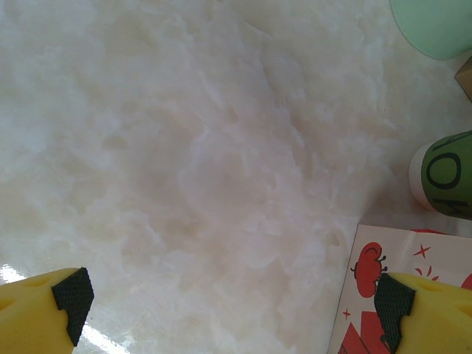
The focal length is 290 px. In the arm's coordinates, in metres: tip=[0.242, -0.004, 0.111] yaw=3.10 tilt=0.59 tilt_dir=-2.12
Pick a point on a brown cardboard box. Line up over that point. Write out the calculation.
Brown cardboard box: pixel (464, 74)
Where the gripper would land: (184, 239)
Offset right in the picture ≈ 0.242 m
Offset up in the picture ≈ 0.138 m
Picture right, in the arm's axes = (cos(yaw), sin(yaw)) = (cos(3.10), sin(3.10)) = (-0.999, 0.042)
Picture up, in the arm's axes = (-sin(yaw), cos(yaw)) = (-0.042, -0.999)
Move = offset right × picture right + offset up × picture up = 0.242 × (-0.999, 0.042) + 0.138 × (-0.042, -0.999) = (-0.248, -0.128) m
Goal = tip + move = (0.242, -0.004) + (-0.248, -0.128) = (-0.006, -0.132) m
Length of the move = √((-0.248)² + (-0.128)²) = 0.279 m
Already lined up (within 0.02 m)? 0.279 ≥ 0.02, so no
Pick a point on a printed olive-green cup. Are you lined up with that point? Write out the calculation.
Printed olive-green cup: pixel (439, 173)
Where the gripper would land: (184, 239)
Offset right in the picture ≈ 0.183 m
Offset up in the picture ≈ 0.047 m
Picture right, in the arm's axes = (cos(yaw), sin(yaw)) = (cos(3.10), sin(3.10)) = (-0.999, 0.042)
Picture up, in the arm's axes = (-sin(yaw), cos(yaw)) = (-0.042, -0.999)
Move = offset right × picture right + offset up × picture up = 0.183 × (-0.999, 0.042) + 0.047 × (-0.042, -0.999) = (-0.185, -0.039) m
Goal = tip + move = (0.242, -0.004) + (-0.185, -0.039) = (0.057, -0.043) m
Length of the move = √((-0.185)² + (-0.039)²) = 0.189 m
Lined up (within 0.02 m)? 0.189 ≥ 0.02, so no
